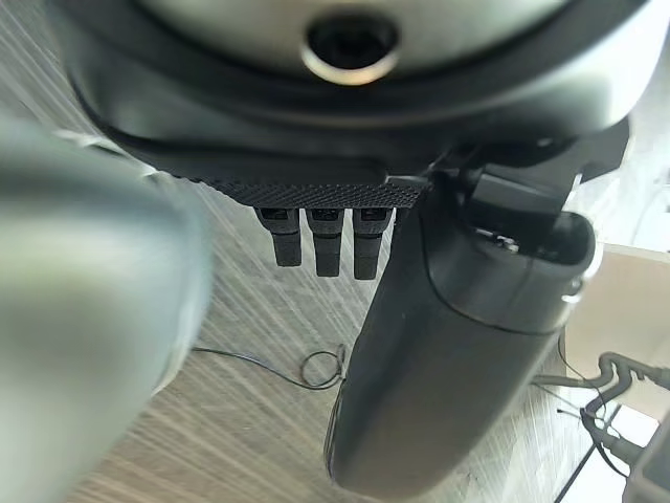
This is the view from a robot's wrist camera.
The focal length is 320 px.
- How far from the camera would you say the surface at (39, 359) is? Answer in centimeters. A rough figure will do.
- Depth: 13cm.
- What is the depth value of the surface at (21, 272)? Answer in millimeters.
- The camera is 124mm from the surface at (21, 272).
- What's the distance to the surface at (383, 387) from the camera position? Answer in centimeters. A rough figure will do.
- Maybe 8cm.
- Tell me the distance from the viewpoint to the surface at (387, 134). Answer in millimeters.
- Roughly 49mm.
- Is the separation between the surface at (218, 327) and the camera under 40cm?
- no
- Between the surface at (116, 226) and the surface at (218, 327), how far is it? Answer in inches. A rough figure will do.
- The distance is about 21in.
